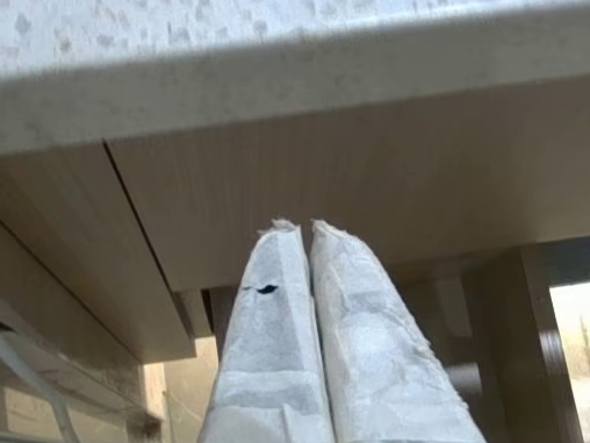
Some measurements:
The spot at pixel (121, 158) is at a depth of 272 mm.
The spot at pixel (158, 287) sits 459 mm from the camera.
Depth comparison of the spot at pixel (34, 181) and the spot at pixel (103, 237): the farther is the spot at pixel (103, 237).
